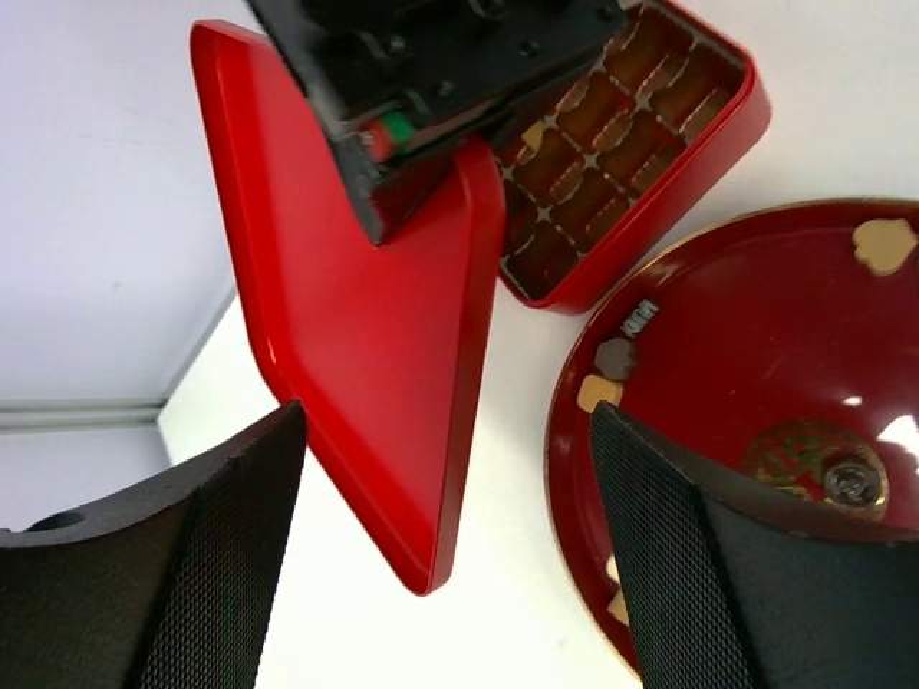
Which way should the wrist camera pan, left or right, to bring the dark brown moulded tray @ <665, 78> to the middle of the image?
a) left
b) right
Answer: b
Which side of the image centre is crowded by the dark brown moulded tray @ <665, 78>, right or left?
a) right
b) left
Answer: a
